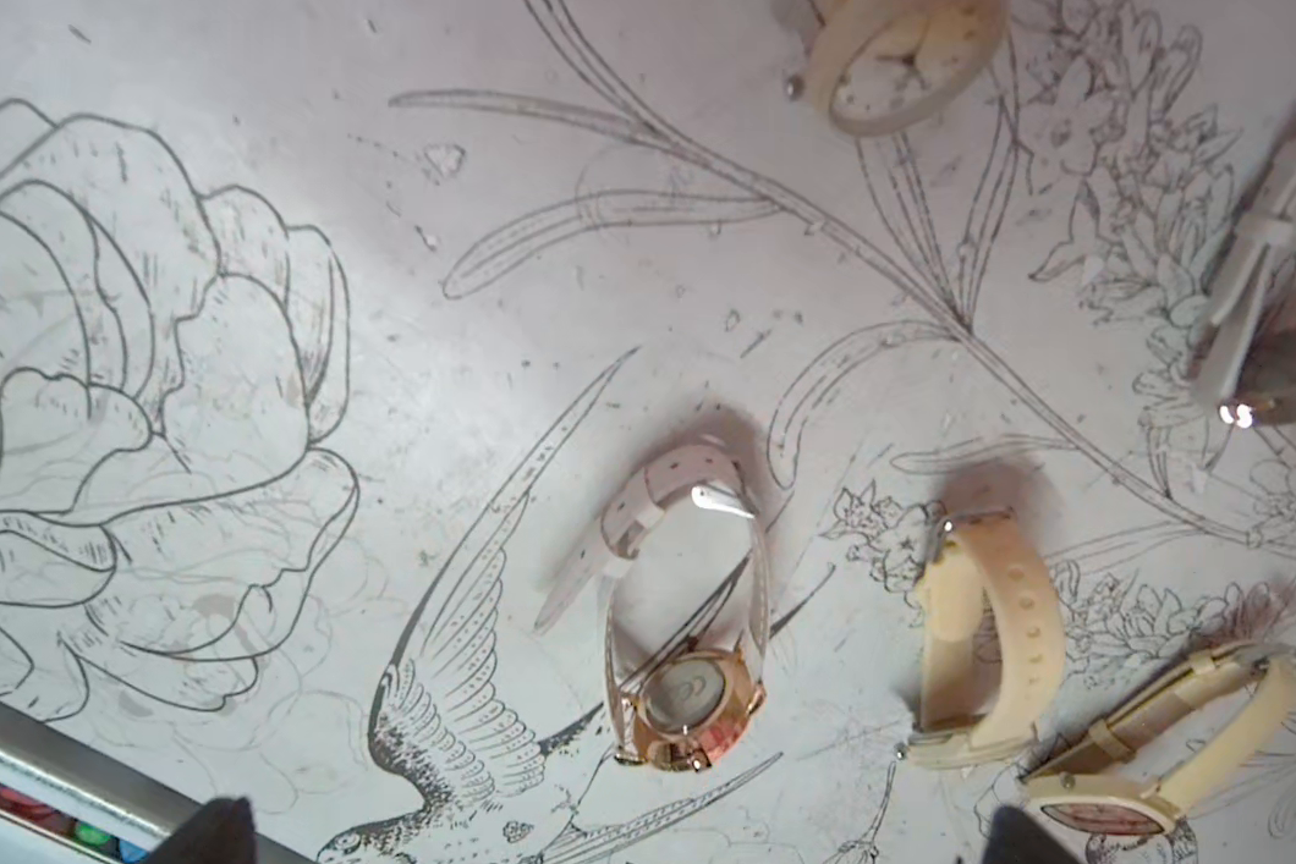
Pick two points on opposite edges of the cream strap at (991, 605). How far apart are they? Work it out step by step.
Real size ≈ 6.0 cm
Edges: (980, 762), (999, 513)
Apparent size = √((999 − 980)² + (762 − 513)²) = 250 px
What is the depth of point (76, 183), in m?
0.140
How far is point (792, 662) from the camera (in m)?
0.217
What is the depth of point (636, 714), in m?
0.200
